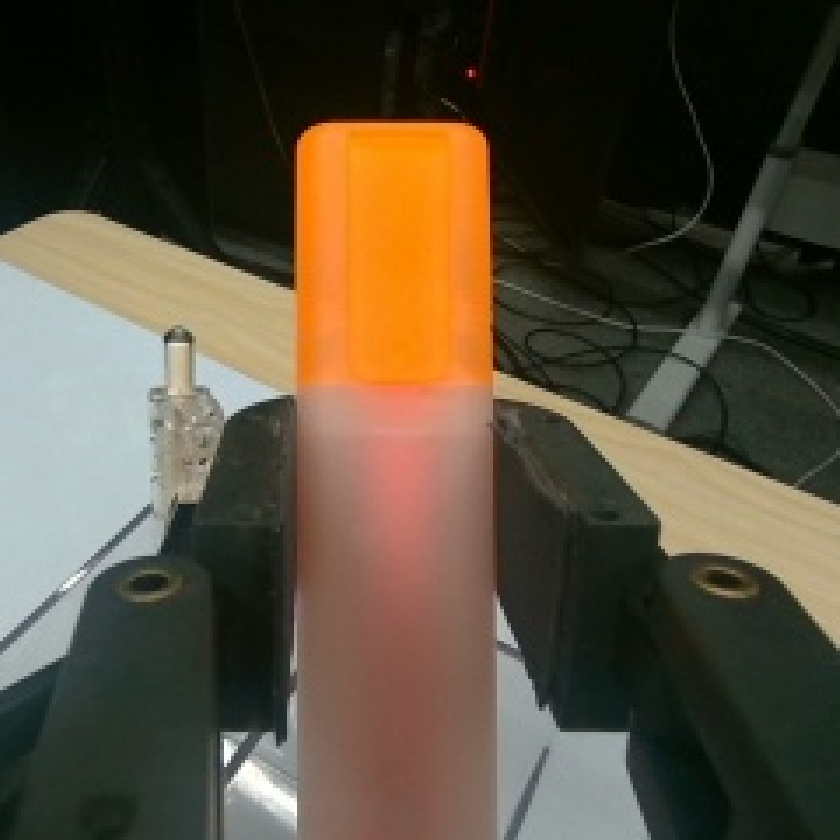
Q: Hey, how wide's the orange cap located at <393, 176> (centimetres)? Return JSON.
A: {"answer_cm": 2.2}
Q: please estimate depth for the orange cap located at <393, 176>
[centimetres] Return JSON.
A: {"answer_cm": 8.6}
